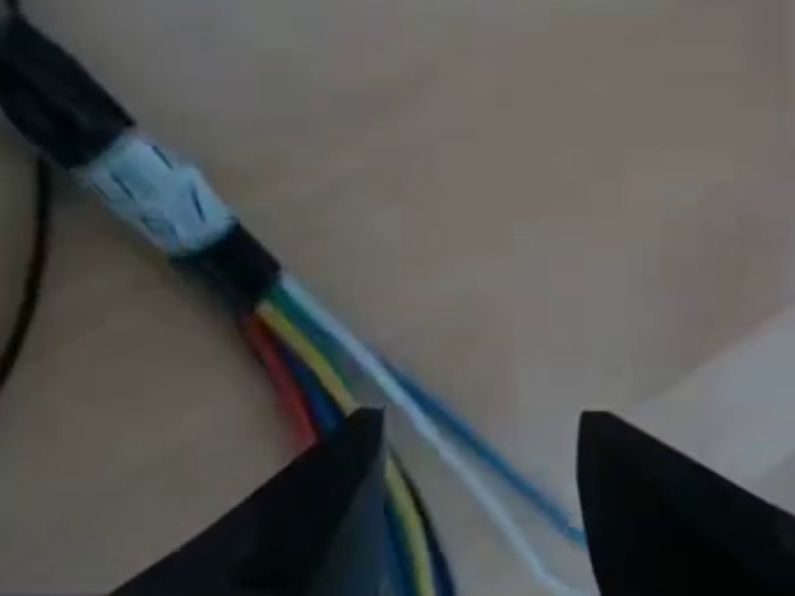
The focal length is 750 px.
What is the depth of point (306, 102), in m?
0.113
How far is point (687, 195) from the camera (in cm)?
15.9
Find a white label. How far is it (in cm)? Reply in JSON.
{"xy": [158, 195], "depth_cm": 9.9}
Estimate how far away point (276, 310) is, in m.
0.117
